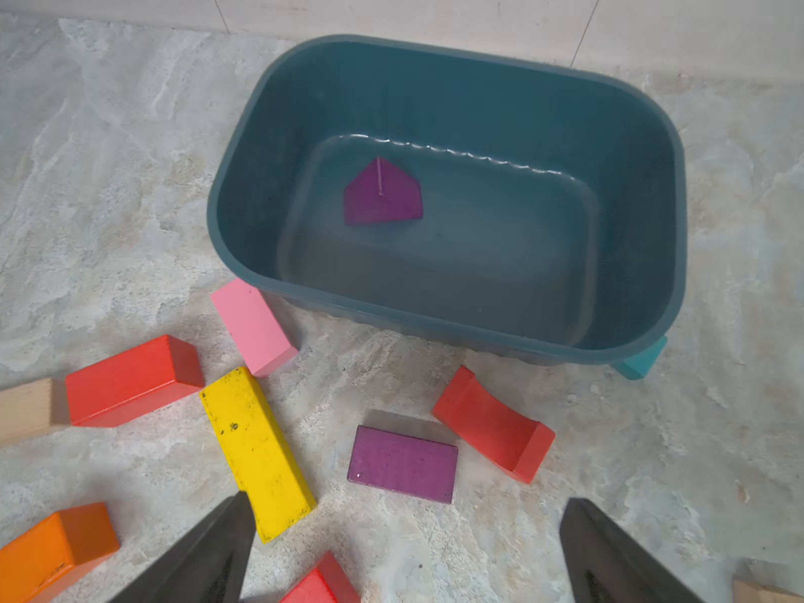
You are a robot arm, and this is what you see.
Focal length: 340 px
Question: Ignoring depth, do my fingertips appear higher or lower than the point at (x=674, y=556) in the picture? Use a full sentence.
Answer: The fingertips are higher in the picture.

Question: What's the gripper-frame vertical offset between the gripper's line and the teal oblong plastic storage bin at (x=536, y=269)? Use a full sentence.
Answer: In the end effector frame, the vertical misalignment between the approach axis and the teal oblong plastic storage bin at (x=536, y=269) is 0.009 metres up.

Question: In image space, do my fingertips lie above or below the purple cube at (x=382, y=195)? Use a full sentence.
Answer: The fingertips appear below the purple cube at (x=382, y=195) in the 2D image.

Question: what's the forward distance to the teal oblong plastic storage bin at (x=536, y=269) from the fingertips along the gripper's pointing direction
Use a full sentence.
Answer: The teal oblong plastic storage bin at (x=536, y=269) lies ahead of the gripper tips, along the gripper axis, by 0.163 metres.

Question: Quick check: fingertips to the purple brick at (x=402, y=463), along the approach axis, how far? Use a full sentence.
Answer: In the pointing direction, the distance still to close between the jaws and the purple brick at (x=402, y=463) is 0.074 metres.

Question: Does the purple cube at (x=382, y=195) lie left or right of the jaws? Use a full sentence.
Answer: Aligning the TCP with the purple cube at (x=382, y=195) requires a shift to the left.

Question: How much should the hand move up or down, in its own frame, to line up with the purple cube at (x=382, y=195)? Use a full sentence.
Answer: In the gripper frame, the vertical correction needed to align with the purple cube at (x=382, y=195) is 0.054 metres up.

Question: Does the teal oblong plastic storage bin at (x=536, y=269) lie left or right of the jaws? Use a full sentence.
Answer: To reach the teal oblong plastic storage bin at (x=536, y=269), the hand has to go right.

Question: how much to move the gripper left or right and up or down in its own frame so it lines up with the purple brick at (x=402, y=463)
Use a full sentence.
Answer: Aligning the claw with the purple brick at (x=402, y=463) in the gripper's frame takes 0.005 metres left and 0.068 metres down.

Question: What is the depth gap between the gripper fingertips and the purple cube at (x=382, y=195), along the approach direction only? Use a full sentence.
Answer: The forward offset of the purple cube at (x=382, y=195) from the gripper's fingertips along the gripper's pointing direction is 0.169 metres.

